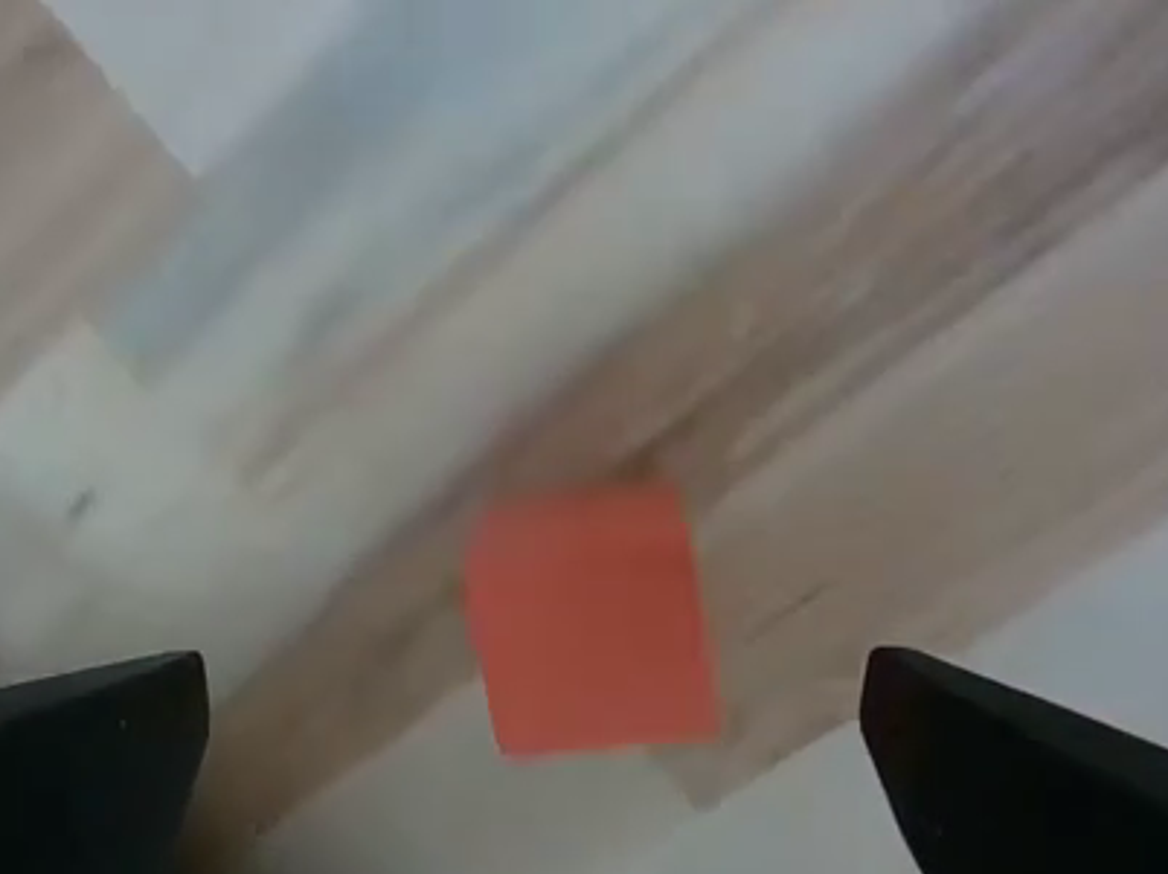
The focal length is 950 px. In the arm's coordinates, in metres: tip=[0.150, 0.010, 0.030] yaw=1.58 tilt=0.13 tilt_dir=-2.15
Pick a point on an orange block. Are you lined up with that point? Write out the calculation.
Orange block: at (588, 625)
Going straight down, the gripper lands at: (541, 637)
Gap right in the image ≈ 0.007 m
Gap up in the image ≈ 0.001 m
Image right, in the arm's axes = (cos(yaw), sin(yaw)) = (cos(1.58), sin(1.58)) = (-0.009, 1.000)
Image up, in the arm's axes = (-sin(yaw), cos(yaw)) = (-1.000, -0.009)
Move = gap right · image right + gap up · image up = 0.007 · (-0.009, 1.000) + 0.001 · (-1.000, -0.009) = (-0.001, 0.007) m
Target = tip + move = (0.150, 0.010) + (-0.001, 0.007) = (0.149, 0.017) m
Distance to move = √((-0.001)² + 0.007²) = 0.007 m
Lined up (within 0.02 m)? 0.007 < 0.02, so yes
